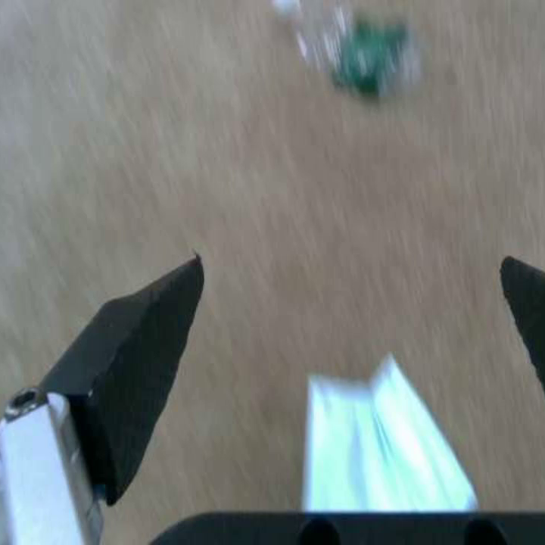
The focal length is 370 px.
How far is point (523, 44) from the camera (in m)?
0.43
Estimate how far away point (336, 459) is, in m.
0.23
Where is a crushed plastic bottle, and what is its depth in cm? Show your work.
Pixel: (369, 59)
Edges: (295, 34), (419, 70)
Apparent span = sqrt((419 - 295)**2 + (70 - 34)**2) = 129 px
Physical span ~ 14.7 cm
Depth = focal length * physical span / apparent span = 370 * 14.7 / 129 = 42.2 cm
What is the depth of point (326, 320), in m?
0.30
